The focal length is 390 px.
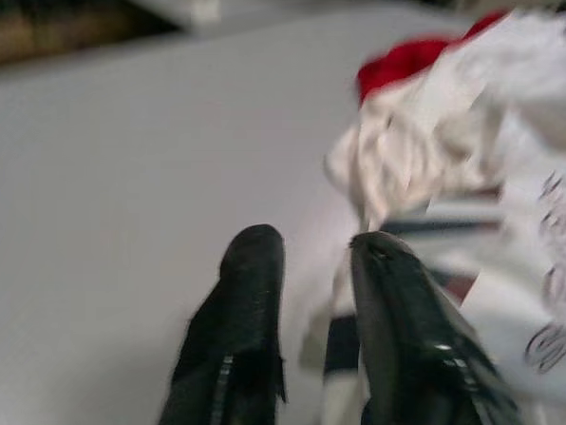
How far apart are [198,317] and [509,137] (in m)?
0.267

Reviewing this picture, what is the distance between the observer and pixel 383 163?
294 millimetres

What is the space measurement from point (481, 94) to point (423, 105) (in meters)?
0.042

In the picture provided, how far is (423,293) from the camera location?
0.068 metres

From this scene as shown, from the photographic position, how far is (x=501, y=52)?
0.341 m

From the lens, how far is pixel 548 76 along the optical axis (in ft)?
1.028

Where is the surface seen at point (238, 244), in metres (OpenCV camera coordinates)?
(-0.010, 0.007, 0.089)

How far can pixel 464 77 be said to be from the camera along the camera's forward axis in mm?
310

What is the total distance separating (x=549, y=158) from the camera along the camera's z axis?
241mm

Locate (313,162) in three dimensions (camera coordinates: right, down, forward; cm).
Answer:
(2.7, -4.4, 34.4)

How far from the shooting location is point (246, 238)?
9.1cm

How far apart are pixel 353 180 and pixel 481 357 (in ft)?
0.832

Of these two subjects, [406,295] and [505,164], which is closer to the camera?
[406,295]

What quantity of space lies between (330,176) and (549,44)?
25.1 cm

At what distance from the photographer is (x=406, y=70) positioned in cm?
42.6

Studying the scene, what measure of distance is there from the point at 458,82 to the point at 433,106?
0.101 feet

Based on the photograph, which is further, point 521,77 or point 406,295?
point 521,77

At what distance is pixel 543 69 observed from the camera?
0.324 m

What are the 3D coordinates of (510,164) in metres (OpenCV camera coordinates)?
(0.147, -0.031, 0.250)

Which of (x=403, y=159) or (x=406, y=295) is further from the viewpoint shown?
(x=403, y=159)

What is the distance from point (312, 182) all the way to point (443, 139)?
105 millimetres
